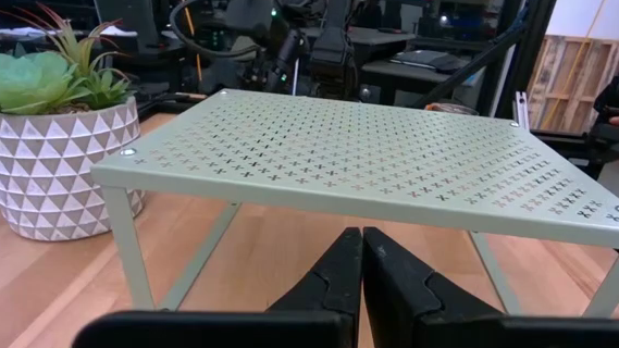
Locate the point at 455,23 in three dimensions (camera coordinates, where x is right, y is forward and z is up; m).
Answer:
(1.162, 2.758, 1.201)

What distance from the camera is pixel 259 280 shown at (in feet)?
1.030

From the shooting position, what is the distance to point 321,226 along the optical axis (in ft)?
1.298

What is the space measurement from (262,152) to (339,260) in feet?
0.505

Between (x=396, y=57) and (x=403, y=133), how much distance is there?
1245mm

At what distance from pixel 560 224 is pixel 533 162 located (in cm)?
9.0

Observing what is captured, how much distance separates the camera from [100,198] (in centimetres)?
34.1

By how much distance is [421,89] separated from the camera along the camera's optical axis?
1.202 metres

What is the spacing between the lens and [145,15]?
203.2 cm

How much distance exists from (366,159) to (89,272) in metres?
0.260

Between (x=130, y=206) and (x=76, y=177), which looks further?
(x=76, y=177)

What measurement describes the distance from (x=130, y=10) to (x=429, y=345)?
244.0 centimetres

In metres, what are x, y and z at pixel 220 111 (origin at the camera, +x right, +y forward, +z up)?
(-0.072, 0.292, 0.051)

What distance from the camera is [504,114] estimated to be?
2.352ft

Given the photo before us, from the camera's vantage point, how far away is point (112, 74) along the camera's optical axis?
379 mm

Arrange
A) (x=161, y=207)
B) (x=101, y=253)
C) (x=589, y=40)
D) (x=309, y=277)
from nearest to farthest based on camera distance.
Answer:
(x=309, y=277)
(x=101, y=253)
(x=161, y=207)
(x=589, y=40)

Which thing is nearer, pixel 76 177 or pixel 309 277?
pixel 309 277

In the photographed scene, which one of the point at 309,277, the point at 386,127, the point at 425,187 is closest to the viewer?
the point at 309,277

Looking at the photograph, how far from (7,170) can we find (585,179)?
45.5 centimetres

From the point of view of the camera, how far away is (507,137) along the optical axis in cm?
30.4

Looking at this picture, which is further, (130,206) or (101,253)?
(101,253)

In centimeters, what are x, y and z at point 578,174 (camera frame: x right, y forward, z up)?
(19.0, 23.8, 0.0)

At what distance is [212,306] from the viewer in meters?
0.285
